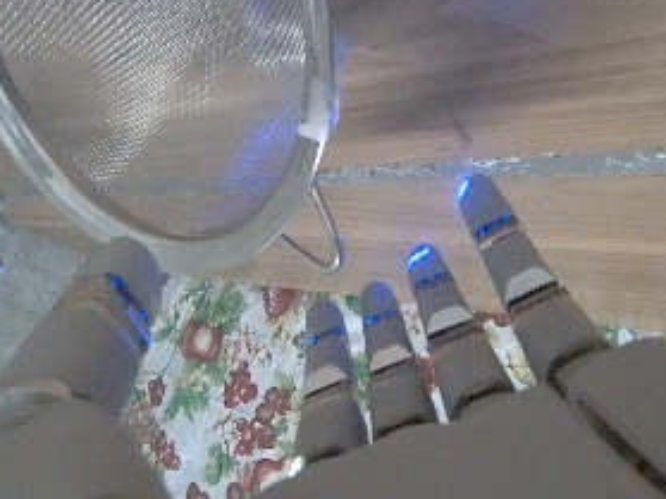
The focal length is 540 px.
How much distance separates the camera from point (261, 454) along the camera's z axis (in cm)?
64.5

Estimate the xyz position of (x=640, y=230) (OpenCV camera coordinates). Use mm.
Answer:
(173, -10, 285)

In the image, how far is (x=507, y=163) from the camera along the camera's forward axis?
0.27 m

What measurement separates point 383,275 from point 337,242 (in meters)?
0.10

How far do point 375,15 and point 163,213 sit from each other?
0.10 m

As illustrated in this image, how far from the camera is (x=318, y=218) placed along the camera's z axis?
0.43 m

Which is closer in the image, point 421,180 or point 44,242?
point 421,180

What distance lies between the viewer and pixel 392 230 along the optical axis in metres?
0.41

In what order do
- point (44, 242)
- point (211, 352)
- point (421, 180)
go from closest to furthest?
point (421, 180) → point (211, 352) → point (44, 242)

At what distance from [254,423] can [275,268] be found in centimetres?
19.1

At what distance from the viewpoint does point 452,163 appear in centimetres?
28.7

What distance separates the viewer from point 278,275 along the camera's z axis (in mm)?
651

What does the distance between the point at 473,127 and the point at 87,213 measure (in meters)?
0.17

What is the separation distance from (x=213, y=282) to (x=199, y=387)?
14.6 cm

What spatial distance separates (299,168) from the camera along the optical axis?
0.486 feet

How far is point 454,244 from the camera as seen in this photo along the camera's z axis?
39.1 cm

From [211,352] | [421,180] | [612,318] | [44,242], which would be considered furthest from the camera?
[44,242]

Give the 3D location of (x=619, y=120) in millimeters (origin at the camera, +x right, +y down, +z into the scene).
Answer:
(118, -48, 212)

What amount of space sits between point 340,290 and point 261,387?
165mm

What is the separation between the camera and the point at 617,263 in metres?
0.33

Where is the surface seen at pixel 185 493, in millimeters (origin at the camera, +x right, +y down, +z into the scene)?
(-192, 297, 705)

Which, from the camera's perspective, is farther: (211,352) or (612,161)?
(211,352)
